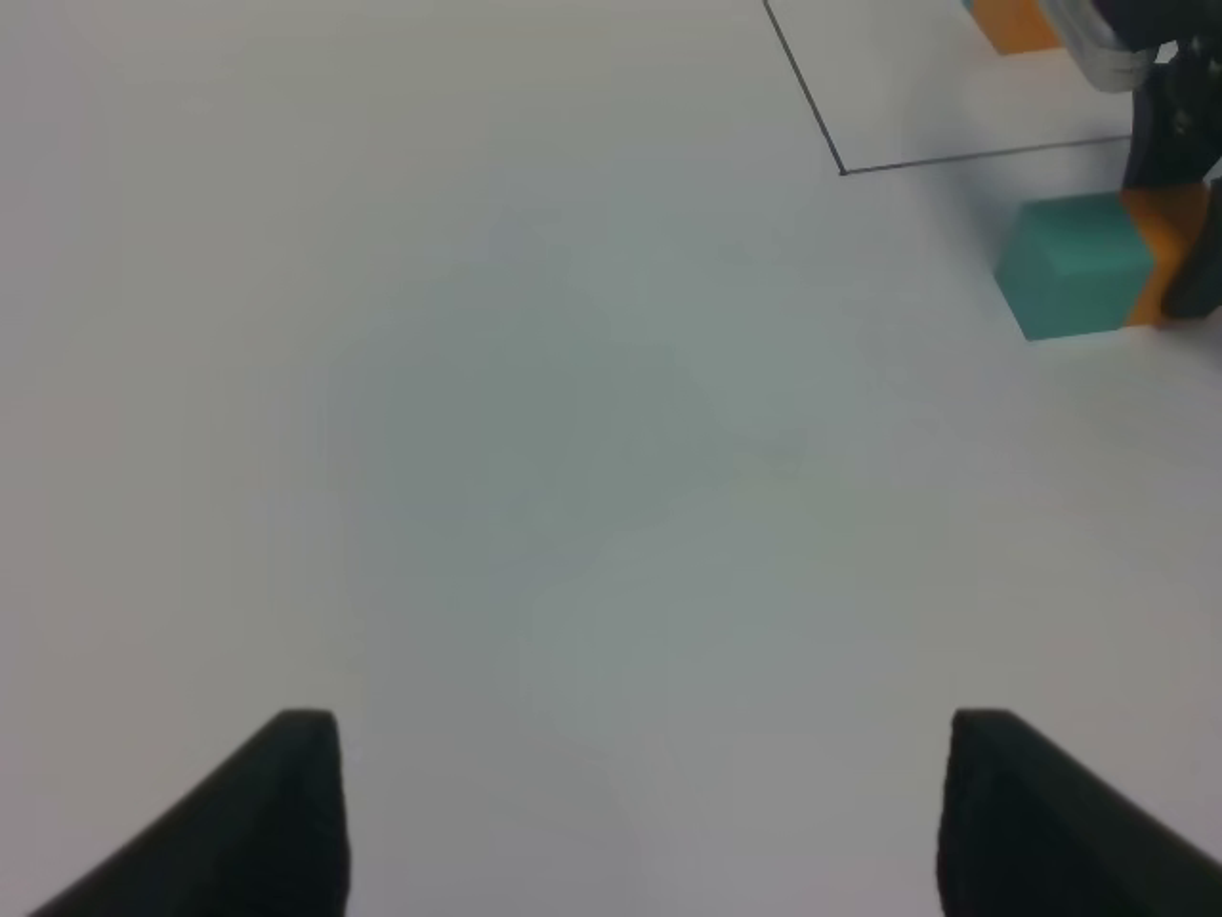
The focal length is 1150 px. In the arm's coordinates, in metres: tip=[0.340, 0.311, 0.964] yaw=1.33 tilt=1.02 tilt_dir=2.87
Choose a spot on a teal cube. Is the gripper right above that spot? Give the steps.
Teal cube: at (1075, 266)
Spot straight below the gripper: below the image
Error right in the image: about 0.189 m
Error up in the image: about 0.279 m
Image right, in the arm's axes = (cos(yaw), sin(yaw)) = (cos(1.33), sin(1.33)) = (0.238, 0.971)
Image up, in the arm's axes = (-sin(yaw), cos(yaw)) = (-0.971, 0.238)
Move = error right * image right + error up * image up = 0.189 * (0.238, 0.971) + 0.279 * (-0.971, 0.238) = (-0.226, 0.250) m
Target = tip + move = (0.340, 0.311) + (-0.226, 0.250) = (0.114, 0.561) m
Distance to move = sqrt((-0.226)^2 + 0.250^2) = 0.337 m
Lined up (within 0.02 m)? 0.337 >= 0.02, so no
